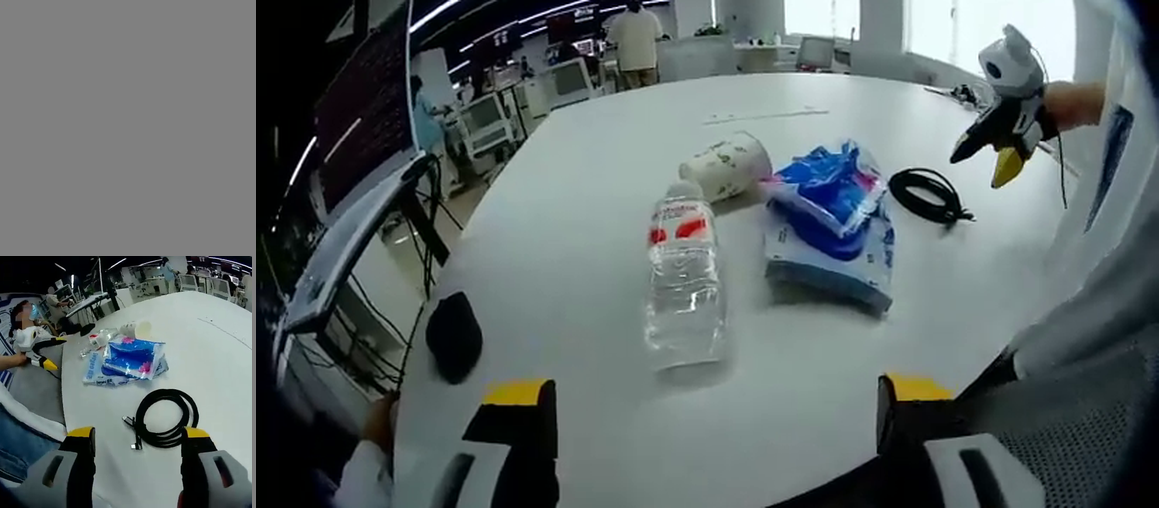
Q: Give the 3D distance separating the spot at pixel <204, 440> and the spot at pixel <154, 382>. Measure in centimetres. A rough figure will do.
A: 17
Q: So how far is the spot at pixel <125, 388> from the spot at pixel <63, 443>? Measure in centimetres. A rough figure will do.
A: 18
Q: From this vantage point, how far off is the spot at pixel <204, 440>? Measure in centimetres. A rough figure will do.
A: 6
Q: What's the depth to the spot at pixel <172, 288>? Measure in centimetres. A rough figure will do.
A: 225
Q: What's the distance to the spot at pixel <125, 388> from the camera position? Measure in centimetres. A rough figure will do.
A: 24
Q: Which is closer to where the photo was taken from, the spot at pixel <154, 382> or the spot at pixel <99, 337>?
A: spot at pixel <154, 382>
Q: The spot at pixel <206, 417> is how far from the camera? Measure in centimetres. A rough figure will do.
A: 15
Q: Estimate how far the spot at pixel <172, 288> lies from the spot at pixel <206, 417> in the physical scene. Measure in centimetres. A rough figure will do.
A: 382
